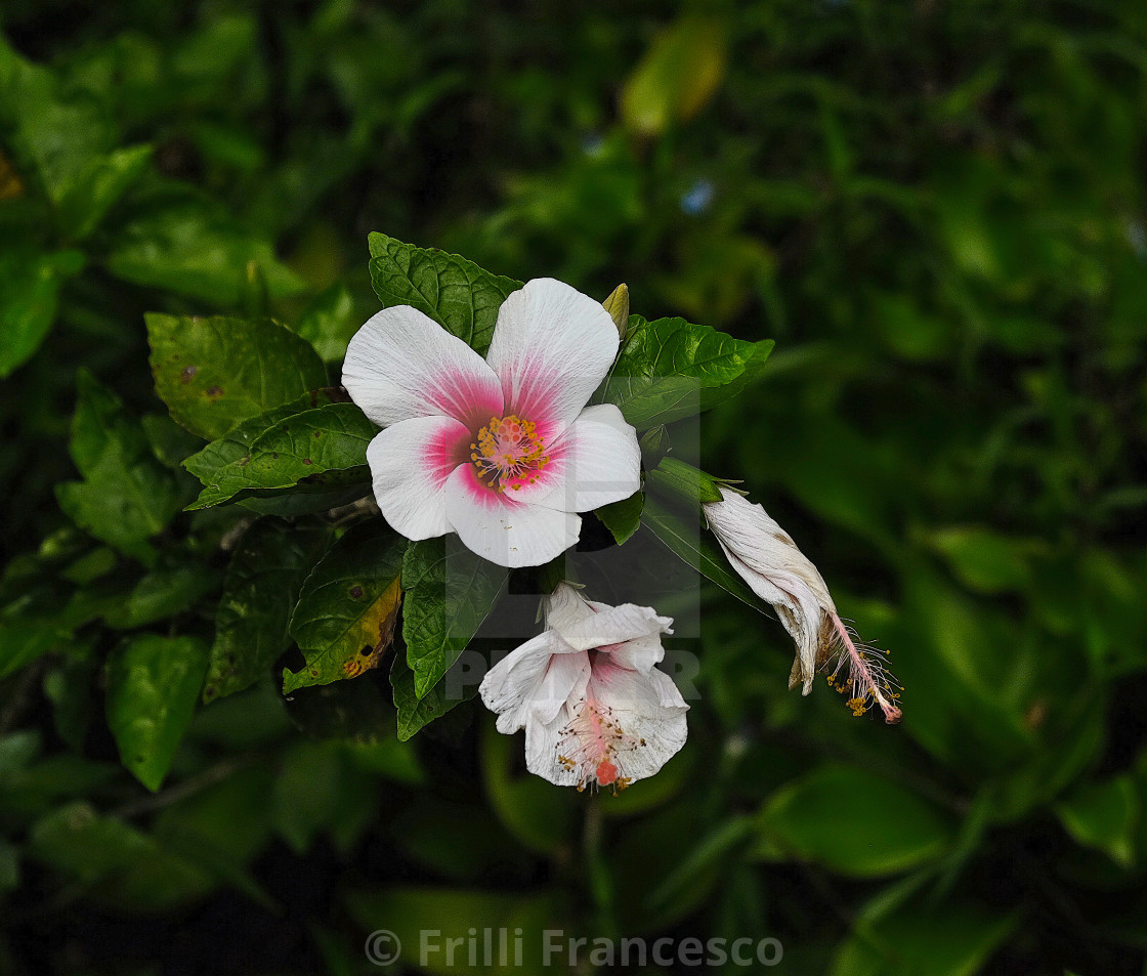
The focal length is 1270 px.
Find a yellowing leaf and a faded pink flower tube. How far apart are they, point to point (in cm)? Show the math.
Yellowing leaf: at (347, 608), depth ≈ 33.7 cm
Faded pink flower tube: at (801, 605), depth ≈ 32.2 cm
Offset in the image plane ≈ 11.8 cm
Depth offset = 33.7 − 32.2 = 1.5 cm
Total distance = √(offset in the image plane² + depth offset²) = √(11.8² + 1.5²) = 11.9 cm
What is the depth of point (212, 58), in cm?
61.7
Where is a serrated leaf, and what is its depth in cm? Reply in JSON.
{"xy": [116, 475], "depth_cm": 41.6}
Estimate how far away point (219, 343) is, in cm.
37.3
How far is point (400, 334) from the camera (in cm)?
32.2
